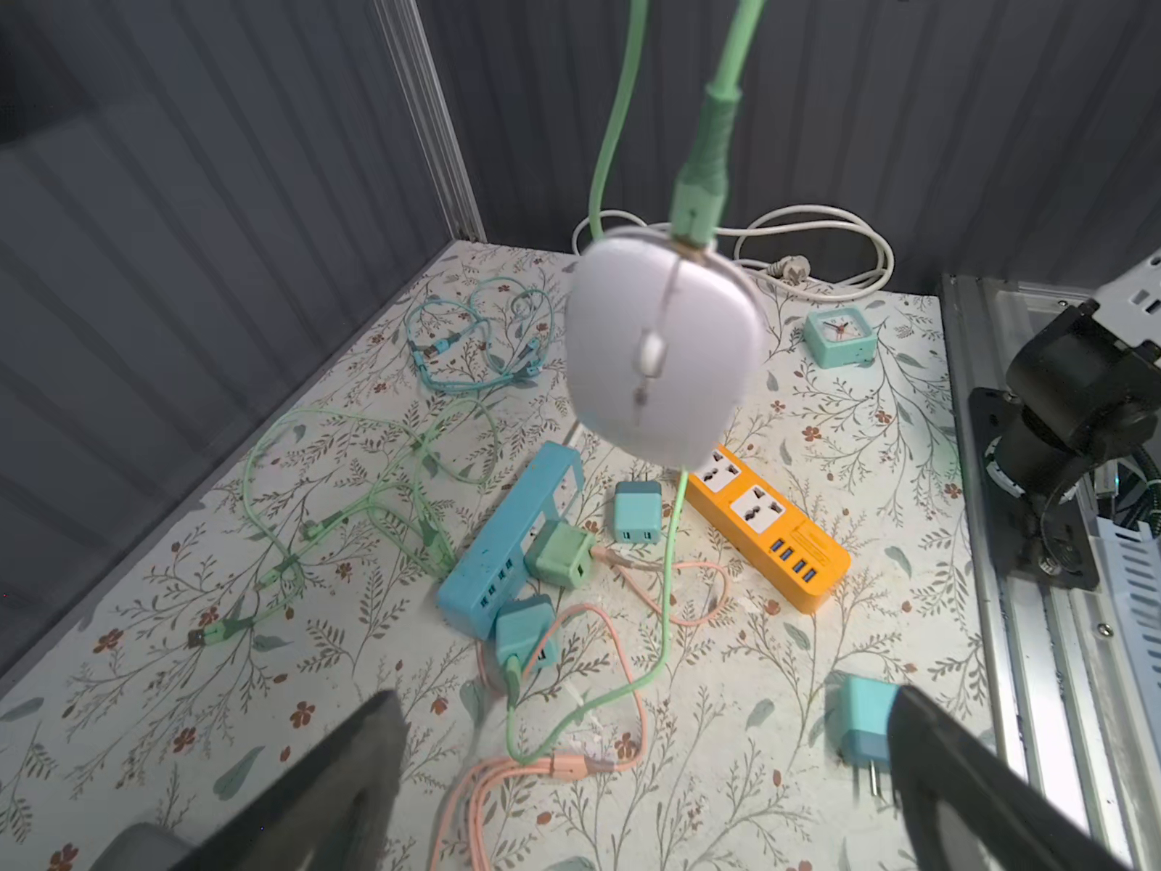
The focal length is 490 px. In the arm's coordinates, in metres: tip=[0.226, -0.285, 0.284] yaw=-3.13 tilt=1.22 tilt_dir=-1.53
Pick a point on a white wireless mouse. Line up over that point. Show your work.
White wireless mouse: pixel (664, 319)
Spot straight below the gripper: (679, 852)
Error right in the image ≈ 0.009 m (measured in the arm's xy plane; from this camera angle, the point appears left of the landing spot)
Error up in the image ≈ 0.066 m
Image right, in the arm's axes = (cos(yaw), sin(yaw)) = (cos(-3.13), sin(-3.13)) = (-1.000, -0.012)
Image up, in the arm's axes = (-sin(yaw), cos(yaw)) = (0.012, -1.000)
Move = error right × image right + error up × image up = 0.009 × (-1.000, -0.012) + 0.066 × (0.012, -1.000) = (-0.008, -0.066) m
Goal = tip + move = (0.226, -0.285) + (-0.008, -0.066) = (0.218, -0.351) m
Distance to move = √((-0.008)² + (-0.066)²) = 0.066 m
Lined up before the move (within 0.02 m)? 0.066 ≥ 0.02, so no
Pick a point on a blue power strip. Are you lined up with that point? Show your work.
Blue power strip: pixel (485, 582)
Spot straight below the gripper: (679, 852)
Error right in the image ≈ -0.129 m
Error up in the image ≈ 0.140 m
Image right, in the arm's axes = (cos(yaw), sin(yaw)) = (cos(-3.13), sin(-3.13)) = (-1.000, -0.012)
Image up, in the arm's axes = (-sin(yaw), cos(yaw)) = (0.012, -1.000)
Move = error right × image right + error up × image up = -0.129 × (-1.000, -0.012) + 0.140 × (0.012, -1.000) = (0.131, -0.138) m
Goal = tip + move = (0.226, -0.285) + (0.131, -0.138) = (0.357, -0.423) m
Distance to move = √(0.131² + (-0.138)²) = 0.190 m
Lined up (within 0.02 m)? 0.190 ≥ 0.02, so no
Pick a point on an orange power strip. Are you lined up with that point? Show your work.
Orange power strip: pixel (789, 549)
Spot straight below the gripper: (679, 852)
Error right in the image ≈ 0.097 m
Error up in the image ≈ 0.170 m
Image right, in the arm's axes = (cos(yaw), sin(yaw)) = (cos(-3.13), sin(-3.13)) = (-1.000, -0.012)
Image up, in the arm's axes = (-sin(yaw), cos(yaw)) = (0.012, -1.000)
Move = error right × image right + error up × image up = 0.097 × (-1.000, -0.012) + 0.170 × (0.012, -1.000) = (-0.095, -0.171) m
Goal = tip + move = (0.226, -0.285) + (-0.095, -0.171) = (0.131, -0.456) m
Distance to move = √((-0.095)² + (-0.171)²) = 0.196 m
Lined up (within 0.02 m)? 0.196 ≥ 0.02, so no
